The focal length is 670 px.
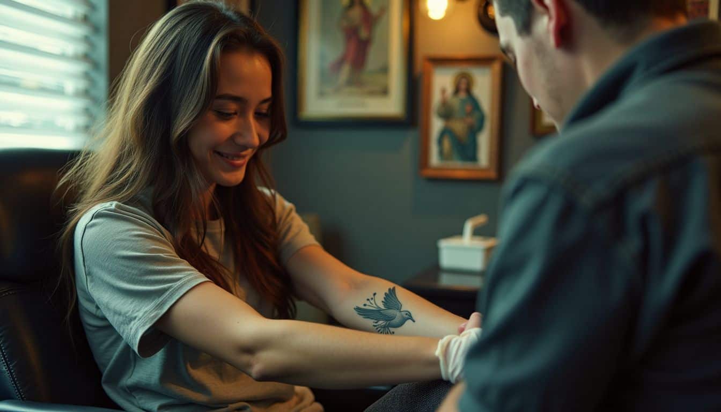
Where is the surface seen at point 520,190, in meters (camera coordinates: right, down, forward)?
(0.13, -0.01, 0.55)

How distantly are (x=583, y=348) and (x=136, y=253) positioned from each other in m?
0.81

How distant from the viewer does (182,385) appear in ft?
4.04

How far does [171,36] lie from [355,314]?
2.25 ft

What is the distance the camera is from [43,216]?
1313mm

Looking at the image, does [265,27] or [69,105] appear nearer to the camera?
[69,105]

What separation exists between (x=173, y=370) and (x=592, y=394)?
2.90 ft

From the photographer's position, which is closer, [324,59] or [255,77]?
[255,77]

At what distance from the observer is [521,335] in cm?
54

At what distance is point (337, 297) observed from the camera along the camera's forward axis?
1474mm

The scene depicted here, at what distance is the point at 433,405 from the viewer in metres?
1.15

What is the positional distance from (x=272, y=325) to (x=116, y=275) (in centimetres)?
30

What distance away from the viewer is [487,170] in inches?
112

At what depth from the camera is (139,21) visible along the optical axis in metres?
2.21

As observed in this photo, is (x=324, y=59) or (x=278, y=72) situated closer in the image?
(x=278, y=72)

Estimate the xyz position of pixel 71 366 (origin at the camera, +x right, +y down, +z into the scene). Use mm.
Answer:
(-560, 310, 1287)

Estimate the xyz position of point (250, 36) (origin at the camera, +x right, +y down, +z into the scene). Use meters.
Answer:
(-0.22, -0.34, 1.35)

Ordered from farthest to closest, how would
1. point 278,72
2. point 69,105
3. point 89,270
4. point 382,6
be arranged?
point 382,6, point 69,105, point 278,72, point 89,270

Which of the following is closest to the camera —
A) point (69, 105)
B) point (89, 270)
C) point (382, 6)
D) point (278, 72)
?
point (89, 270)

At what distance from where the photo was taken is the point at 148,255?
44.1 inches

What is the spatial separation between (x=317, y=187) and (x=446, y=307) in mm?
1003

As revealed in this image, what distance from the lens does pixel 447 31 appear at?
284 cm

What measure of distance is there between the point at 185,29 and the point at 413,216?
5.92 feet
